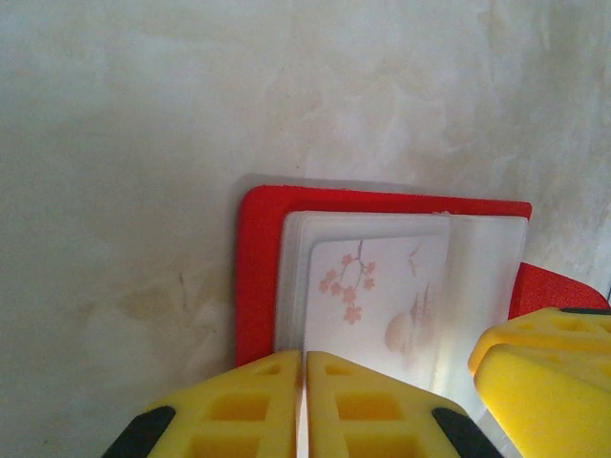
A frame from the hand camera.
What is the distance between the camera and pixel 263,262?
Pixel 263,262 sits about 0.086 m away.
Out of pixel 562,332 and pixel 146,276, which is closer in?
Pixel 146,276 is in front.
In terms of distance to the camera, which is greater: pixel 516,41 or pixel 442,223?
Pixel 516,41, by depth.
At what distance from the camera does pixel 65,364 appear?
0.068 m.
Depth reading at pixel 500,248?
0.158 m or so.
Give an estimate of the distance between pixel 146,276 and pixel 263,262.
About 0.025 m.
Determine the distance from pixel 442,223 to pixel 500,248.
I'd say 0.052 m.
